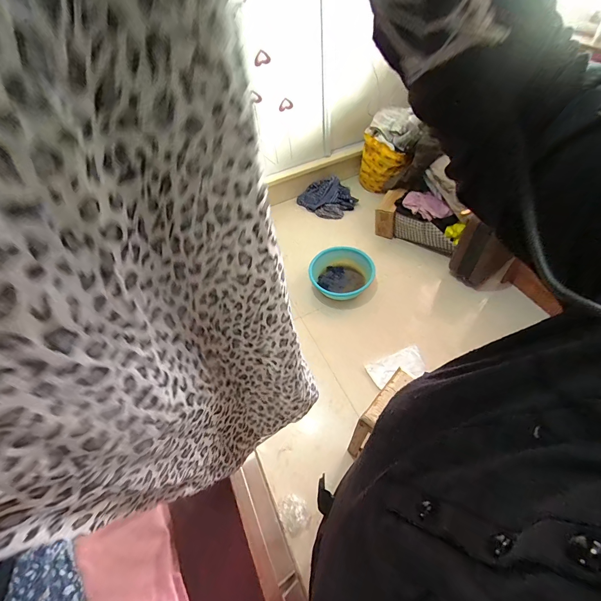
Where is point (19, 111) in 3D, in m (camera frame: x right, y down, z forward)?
(-0.108, -0.072, 0.120)

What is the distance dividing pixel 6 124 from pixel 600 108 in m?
0.29

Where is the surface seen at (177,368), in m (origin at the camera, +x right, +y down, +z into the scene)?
(-0.111, 0.061, 0.280)

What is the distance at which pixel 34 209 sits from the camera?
0.464 ft

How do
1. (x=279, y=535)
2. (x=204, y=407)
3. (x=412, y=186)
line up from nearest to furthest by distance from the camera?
(x=204, y=407)
(x=279, y=535)
(x=412, y=186)

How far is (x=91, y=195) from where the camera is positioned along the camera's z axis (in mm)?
158

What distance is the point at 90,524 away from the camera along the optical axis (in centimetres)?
23.8

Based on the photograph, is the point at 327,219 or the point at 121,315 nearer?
the point at 121,315

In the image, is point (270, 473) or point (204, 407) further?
point (270, 473)

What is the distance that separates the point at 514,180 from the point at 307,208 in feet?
6.99

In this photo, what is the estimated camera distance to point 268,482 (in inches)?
47.27

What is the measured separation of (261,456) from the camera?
4.101ft

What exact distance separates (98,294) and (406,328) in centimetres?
230.8

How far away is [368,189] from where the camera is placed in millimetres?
2355

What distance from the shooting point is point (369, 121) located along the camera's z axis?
202.2 cm

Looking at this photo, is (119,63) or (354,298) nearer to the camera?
(119,63)

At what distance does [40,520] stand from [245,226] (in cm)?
24.3

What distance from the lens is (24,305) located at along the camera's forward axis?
0.15 metres

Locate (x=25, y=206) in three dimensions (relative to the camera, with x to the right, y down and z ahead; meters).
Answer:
(-0.121, -0.041, 0.137)

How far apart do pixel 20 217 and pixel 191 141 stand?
10.3cm

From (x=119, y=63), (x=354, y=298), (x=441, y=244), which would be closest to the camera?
(x=119, y=63)

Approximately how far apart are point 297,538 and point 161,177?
4.142ft

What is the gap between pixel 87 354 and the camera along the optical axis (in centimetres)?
19.1
